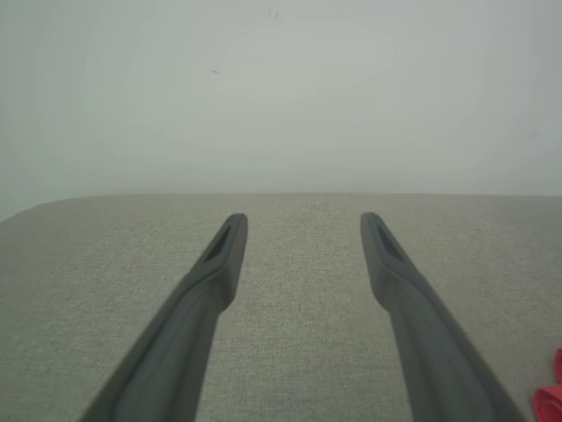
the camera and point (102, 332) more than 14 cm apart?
yes
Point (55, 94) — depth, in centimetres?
57.2
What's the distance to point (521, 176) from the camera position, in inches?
22.9
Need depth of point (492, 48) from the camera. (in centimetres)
46.6
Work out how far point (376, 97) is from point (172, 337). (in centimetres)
55.8
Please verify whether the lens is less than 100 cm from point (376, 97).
yes
